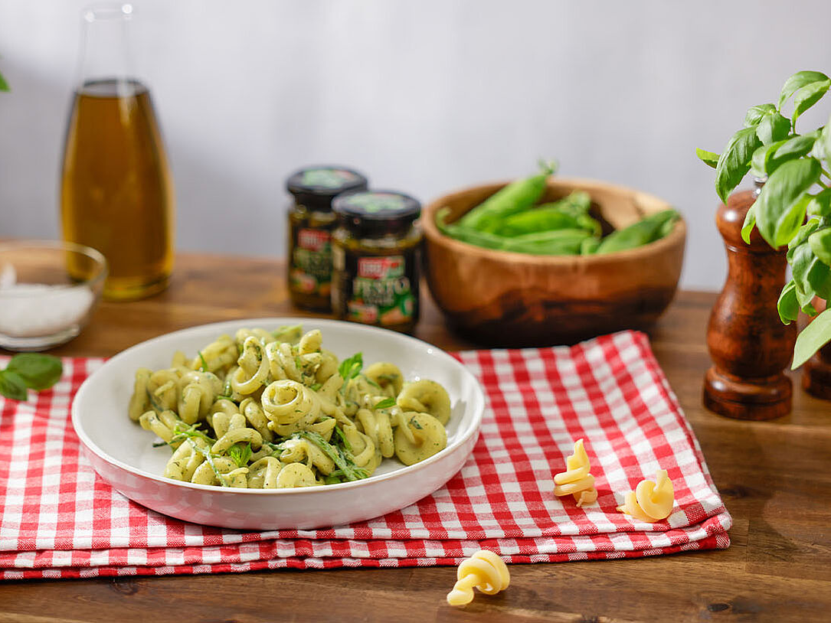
Prompt: Which is the more faraway one, the wooden bowl at column 551, row 280 or the white ceramic bowl at column 270, row 507?
Response: The wooden bowl

Prompt: How far apart are the wooden bowl at column 551, row 280 and the point at column 322, row 530 in real space, point to point, in centimeters? Round it. Don't use digits.
Response: Thirty-one centimetres

Prompt: Quick one: depth of the red and white checkered napkin at column 496, row 497, in centimeters? Round it. Don't use digits.
Response: Ninety-three centimetres

Prompt: Depth reading at the point at column 261, row 457, in centimeters? Round it. Don't use digits.
Response: Ninety-two centimetres

Prompt: Could you estimate how far the wooden pepper mill at column 750, row 324 is from the camera, in centimeters? Round it. Don't use digits.
Response: One hundred centimetres

Prompt: What's the camera depth reading for the point at column 322, row 530, in centimeters? Round it. Don't use digits.
Response: Eighty-nine centimetres

Prompt: What is the Euclidean distance between the wooden pepper mill at column 750, row 324 and the white ceramic bowl at column 270, row 507, in centimeters? Round it. Don't use digits.
Response: Thirty-five centimetres

